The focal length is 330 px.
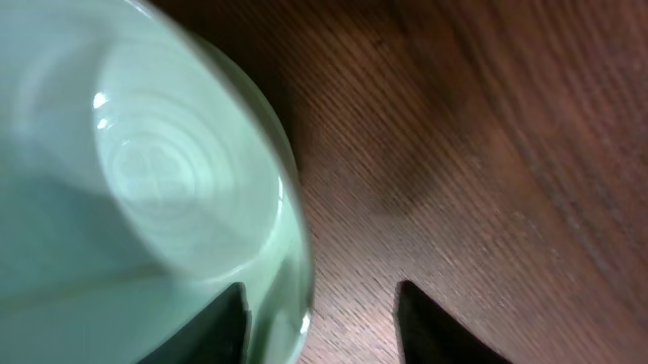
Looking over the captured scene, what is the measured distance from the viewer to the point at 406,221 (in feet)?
0.370

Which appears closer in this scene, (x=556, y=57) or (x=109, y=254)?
(x=556, y=57)

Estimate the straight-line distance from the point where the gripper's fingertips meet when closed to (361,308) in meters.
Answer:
0.040

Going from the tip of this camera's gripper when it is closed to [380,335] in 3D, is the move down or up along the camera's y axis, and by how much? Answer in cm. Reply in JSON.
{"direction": "down", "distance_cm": 2.8}

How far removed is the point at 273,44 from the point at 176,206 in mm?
61

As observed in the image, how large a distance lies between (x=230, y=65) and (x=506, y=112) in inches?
3.23

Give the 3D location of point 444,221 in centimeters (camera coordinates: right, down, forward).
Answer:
(4.1, 1.3, 11.1)

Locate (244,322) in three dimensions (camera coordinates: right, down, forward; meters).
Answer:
(-0.022, 0.039, 0.091)

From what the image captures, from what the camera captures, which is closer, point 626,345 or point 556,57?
point 556,57

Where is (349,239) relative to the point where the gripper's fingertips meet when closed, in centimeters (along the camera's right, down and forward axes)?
(1.0, -1.4, 2.2)

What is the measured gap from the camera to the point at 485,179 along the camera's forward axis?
0.104 m

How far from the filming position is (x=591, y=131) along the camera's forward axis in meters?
0.095

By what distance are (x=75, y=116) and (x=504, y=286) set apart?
0.156 metres

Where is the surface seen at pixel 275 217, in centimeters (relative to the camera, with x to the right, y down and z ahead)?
(-1.6, 1.1, 10.5)

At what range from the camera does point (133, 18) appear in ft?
0.301

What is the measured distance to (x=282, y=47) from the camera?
0.311 feet

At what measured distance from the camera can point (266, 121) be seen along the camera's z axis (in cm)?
9.7

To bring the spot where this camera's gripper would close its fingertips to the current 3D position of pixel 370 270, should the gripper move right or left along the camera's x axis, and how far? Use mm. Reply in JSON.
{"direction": "right", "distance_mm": 18}

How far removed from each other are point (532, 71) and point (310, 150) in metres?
0.068

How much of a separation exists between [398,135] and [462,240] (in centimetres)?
4.4

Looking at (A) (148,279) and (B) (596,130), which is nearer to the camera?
(B) (596,130)

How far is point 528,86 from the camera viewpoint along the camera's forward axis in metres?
0.092

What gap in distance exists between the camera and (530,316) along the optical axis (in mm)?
122

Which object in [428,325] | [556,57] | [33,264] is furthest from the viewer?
[33,264]

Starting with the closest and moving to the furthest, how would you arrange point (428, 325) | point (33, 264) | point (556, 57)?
point (428, 325), point (556, 57), point (33, 264)

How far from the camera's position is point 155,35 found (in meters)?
0.090

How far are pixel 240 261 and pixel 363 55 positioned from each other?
0.256 ft
